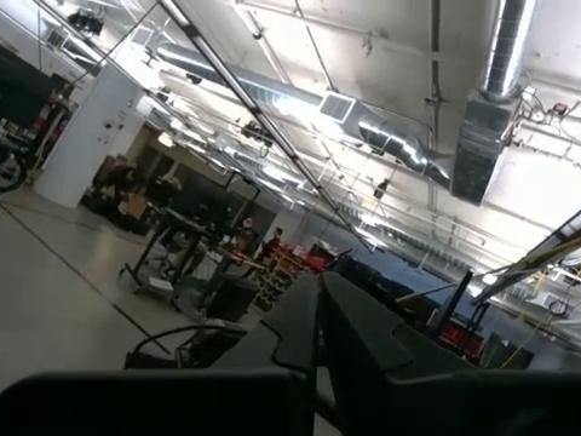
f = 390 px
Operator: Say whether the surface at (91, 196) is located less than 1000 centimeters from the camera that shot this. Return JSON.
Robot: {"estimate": true}
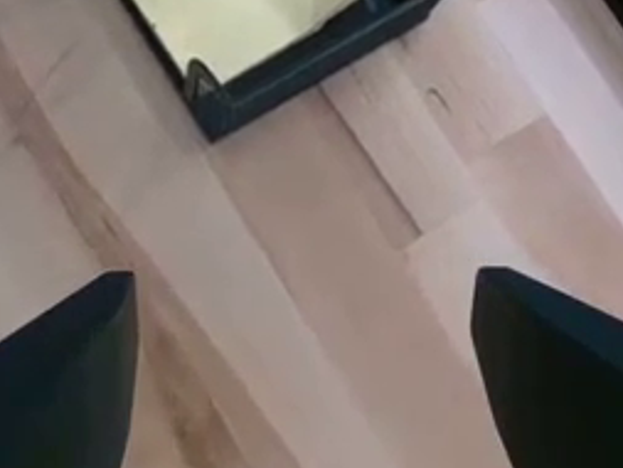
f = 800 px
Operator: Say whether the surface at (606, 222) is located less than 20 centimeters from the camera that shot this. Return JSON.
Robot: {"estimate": false}
